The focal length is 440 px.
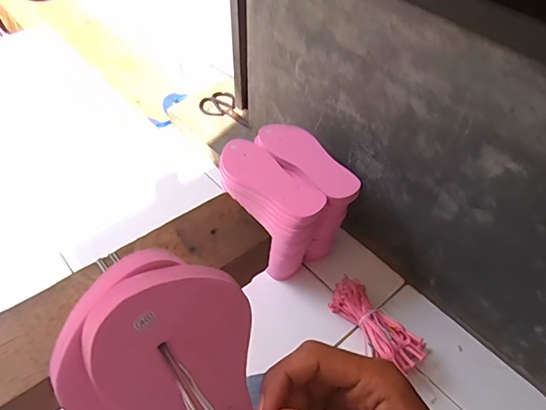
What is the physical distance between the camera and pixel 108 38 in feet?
6.31

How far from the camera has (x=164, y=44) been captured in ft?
5.50

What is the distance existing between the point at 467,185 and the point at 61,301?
24.38 inches

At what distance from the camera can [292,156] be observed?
849 mm

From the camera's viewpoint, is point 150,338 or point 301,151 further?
point 301,151

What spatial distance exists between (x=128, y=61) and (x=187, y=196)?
89.4 cm

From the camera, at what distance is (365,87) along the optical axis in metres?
0.77

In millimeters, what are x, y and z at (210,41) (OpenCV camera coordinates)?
(-213, -561, 1500)

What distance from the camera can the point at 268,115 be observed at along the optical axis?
3.435 ft

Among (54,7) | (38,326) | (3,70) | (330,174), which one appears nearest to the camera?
(38,326)

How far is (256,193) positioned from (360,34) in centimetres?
32.4

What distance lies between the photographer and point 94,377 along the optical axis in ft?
0.73

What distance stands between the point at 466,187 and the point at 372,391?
0.56m

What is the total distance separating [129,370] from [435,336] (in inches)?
28.80

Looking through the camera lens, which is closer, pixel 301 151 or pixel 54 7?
pixel 301 151

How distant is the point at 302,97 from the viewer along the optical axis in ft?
2.99

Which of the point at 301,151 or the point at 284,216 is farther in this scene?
the point at 301,151

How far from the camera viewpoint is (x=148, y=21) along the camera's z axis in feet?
6.06

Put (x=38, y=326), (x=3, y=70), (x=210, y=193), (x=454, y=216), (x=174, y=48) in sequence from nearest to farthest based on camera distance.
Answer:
(x=38, y=326), (x=454, y=216), (x=210, y=193), (x=174, y=48), (x=3, y=70)

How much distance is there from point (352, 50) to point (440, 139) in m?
0.21

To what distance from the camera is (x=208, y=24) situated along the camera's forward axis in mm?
1575

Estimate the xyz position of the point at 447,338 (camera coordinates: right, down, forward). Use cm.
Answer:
(33.1, 25.3, 83.1)

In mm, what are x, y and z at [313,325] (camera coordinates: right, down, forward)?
(78, 235, 858)
